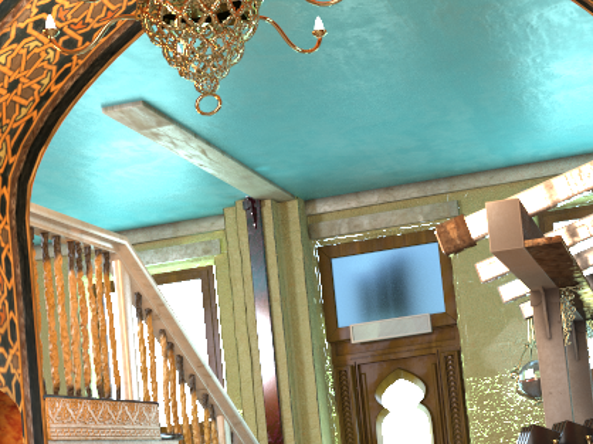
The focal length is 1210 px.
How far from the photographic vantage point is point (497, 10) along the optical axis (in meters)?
8.69

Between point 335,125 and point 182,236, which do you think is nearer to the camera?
point 335,125

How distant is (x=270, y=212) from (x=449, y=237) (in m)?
6.91

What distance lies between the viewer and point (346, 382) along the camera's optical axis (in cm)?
1349

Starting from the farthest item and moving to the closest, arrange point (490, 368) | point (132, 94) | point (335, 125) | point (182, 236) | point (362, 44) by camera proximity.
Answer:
point (182, 236) → point (490, 368) → point (335, 125) → point (132, 94) → point (362, 44)

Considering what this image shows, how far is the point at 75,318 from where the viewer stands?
307 inches

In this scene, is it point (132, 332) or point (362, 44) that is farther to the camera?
point (362, 44)

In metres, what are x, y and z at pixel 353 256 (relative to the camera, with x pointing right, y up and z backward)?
(0.65, -0.39, -13.75)

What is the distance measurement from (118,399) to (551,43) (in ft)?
13.9

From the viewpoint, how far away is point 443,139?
11.9 meters

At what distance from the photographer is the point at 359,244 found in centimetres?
1370

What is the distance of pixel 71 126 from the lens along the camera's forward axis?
10.5m

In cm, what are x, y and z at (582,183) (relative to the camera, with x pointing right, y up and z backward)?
(152, 21, -639)

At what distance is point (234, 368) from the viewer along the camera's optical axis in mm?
13783

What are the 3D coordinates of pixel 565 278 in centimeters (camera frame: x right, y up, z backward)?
(164, -34, -726)

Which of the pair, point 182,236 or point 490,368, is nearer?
point 490,368

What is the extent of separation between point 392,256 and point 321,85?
13.2 feet

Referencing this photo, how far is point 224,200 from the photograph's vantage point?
44.1 feet

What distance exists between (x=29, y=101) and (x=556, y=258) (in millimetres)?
2998

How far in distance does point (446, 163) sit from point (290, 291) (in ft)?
7.25

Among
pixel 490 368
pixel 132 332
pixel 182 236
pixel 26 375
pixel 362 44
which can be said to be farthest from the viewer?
pixel 182 236

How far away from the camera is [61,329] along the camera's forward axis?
7.64 meters

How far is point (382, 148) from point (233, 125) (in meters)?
1.78
